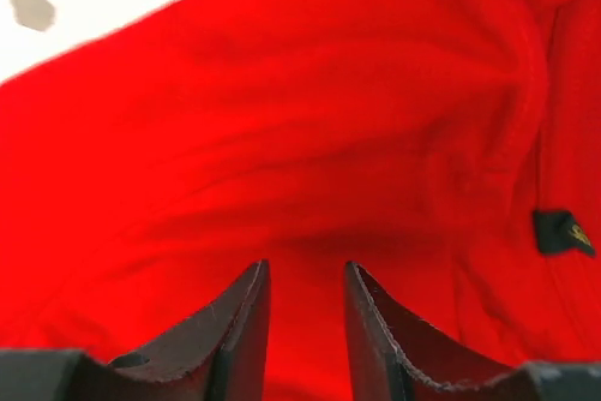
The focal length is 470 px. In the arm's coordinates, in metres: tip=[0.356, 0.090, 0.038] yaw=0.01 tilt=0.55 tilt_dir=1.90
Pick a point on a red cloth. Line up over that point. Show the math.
Red cloth: at (376, 101)
Going straight down, the gripper lands at: (316, 248)
Offset right in the image ≈ 0.020 m
Offset up in the image ≈ 0.052 m
Image right, in the arm's axes = (cos(yaw), sin(yaw)) = (cos(0.01), sin(0.01)) = (1.000, 0.010)
Image up, in the arm's axes = (-sin(yaw), cos(yaw)) = (-0.010, 1.000)
Move = offset right × image right + offset up × image up = 0.020 × (1.000, 0.010) + 0.052 × (-0.010, 1.000) = (0.019, 0.052) m
Goal = tip + move = (0.356, 0.090) + (0.019, 0.052) = (0.375, 0.142) m
Length of the move = √(0.019² + 0.052²) = 0.055 m
Lined up before moving (within 0.02 m)? 0.055 ≥ 0.02, so no
